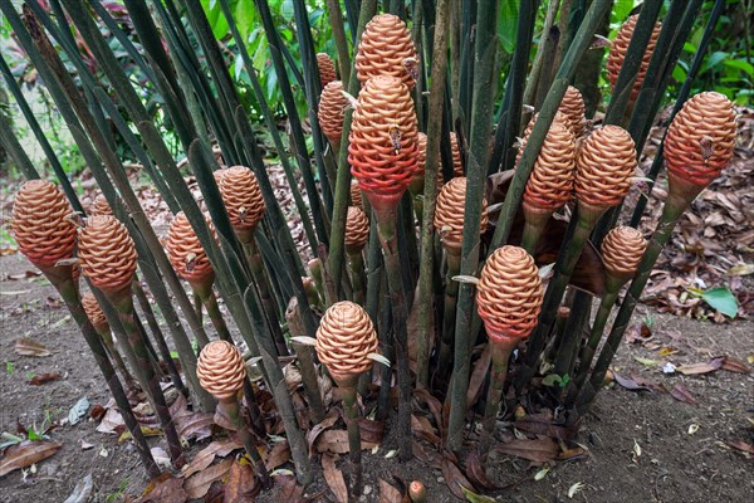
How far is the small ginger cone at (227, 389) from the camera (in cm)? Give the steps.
Edge pixels: (234, 346), (263, 484)
Physical size: about 25.1 cm
Size in pixels = sqrt((263 - 234)^2 + (484 - 346)^2) = 141 px
Focal length: about 530 px
Depth = focal length * physical size / size in pixels = 530 * 25.1 / 141 = 94.3 cm
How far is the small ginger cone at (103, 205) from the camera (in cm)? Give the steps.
Edge pixels: (90, 211), (113, 211)
Physical size: about 5.5 cm
Size in pixels = 113 - 90 = 23 px
Depth = focal length * physical size / size in pixels = 530 * 5.5 / 23 = 126.7 cm
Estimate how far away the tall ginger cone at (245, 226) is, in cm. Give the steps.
Edge pixels: (227, 169), (288, 353)
Physical size: about 38.2 cm
Size in pixels = sqrt((288 - 227)^2 + (353 - 169)^2) = 194 px
Depth = focal length * physical size / size in pixels = 530 * 38.2 / 194 = 104.4 cm
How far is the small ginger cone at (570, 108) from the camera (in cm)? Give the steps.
Edge pixels: (569, 85), (578, 138)
Physical size: about 11.3 cm
Size in pixels = sqrt((578 - 569)^2 + (138 - 85)^2) = 54 px
Depth = focal length * physical size / size in pixels = 530 * 11.3 / 54 = 110.9 cm
